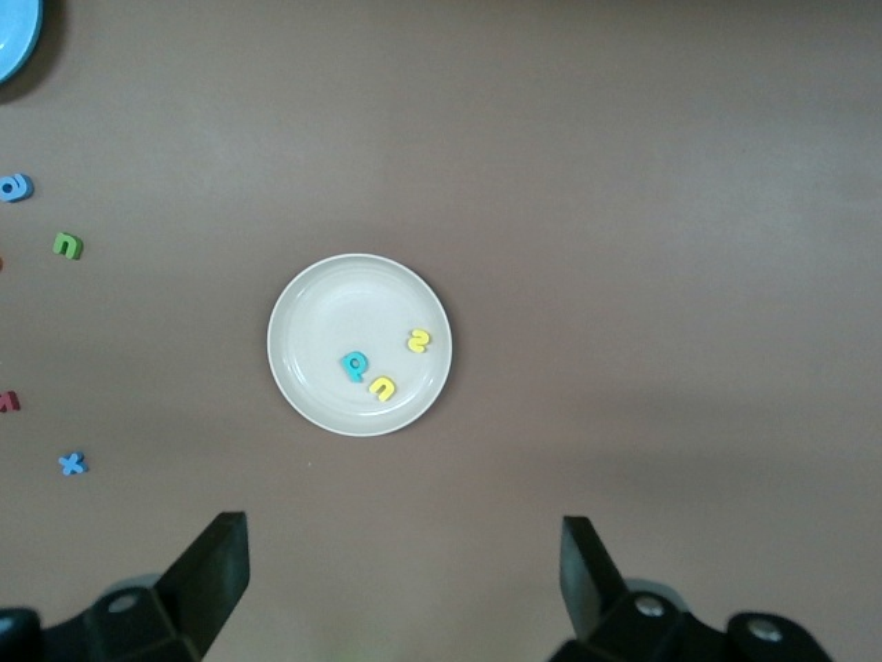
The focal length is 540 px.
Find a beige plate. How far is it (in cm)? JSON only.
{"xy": [310, 295], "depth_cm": 57.6}
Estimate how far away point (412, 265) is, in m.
0.58
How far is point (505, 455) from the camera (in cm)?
61.0
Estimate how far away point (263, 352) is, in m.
0.60
